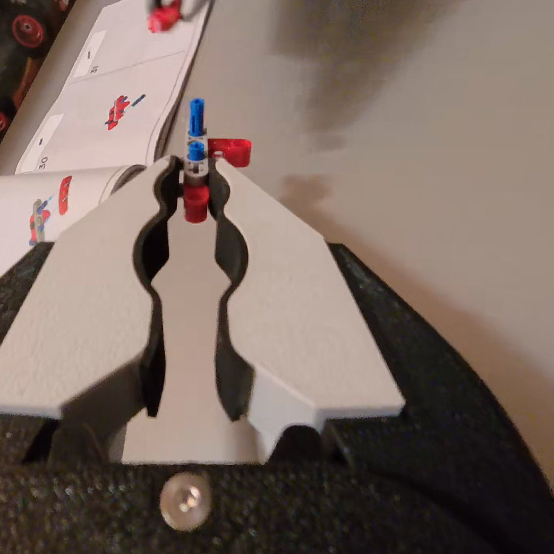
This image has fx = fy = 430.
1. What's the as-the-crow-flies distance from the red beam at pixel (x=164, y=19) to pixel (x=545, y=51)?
145 mm
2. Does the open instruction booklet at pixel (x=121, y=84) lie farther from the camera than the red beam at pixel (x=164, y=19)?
yep
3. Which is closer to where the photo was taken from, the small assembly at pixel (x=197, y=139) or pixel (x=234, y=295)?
pixel (x=234, y=295)
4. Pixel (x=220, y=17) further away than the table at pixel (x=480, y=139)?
yep
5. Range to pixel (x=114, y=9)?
321 mm
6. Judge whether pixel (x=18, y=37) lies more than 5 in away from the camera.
yep
